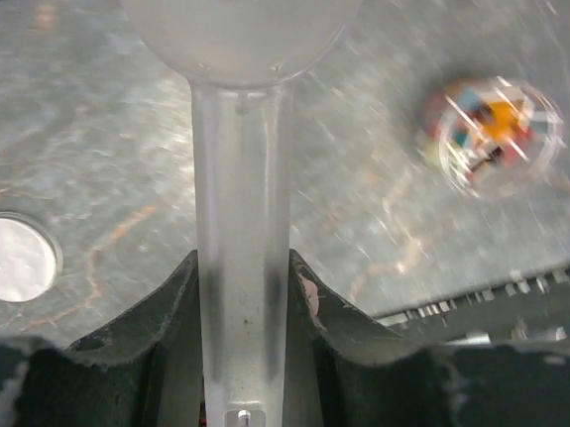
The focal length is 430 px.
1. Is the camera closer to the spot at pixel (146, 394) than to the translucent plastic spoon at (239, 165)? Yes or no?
Yes
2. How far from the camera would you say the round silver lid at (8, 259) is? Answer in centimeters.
Around 35.6 cm
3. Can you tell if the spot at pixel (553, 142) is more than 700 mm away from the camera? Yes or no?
No
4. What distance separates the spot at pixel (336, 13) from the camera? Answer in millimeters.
Around 93 mm
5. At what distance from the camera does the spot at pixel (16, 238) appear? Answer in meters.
Around 0.350 m
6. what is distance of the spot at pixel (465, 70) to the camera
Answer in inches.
Around 13.6 in
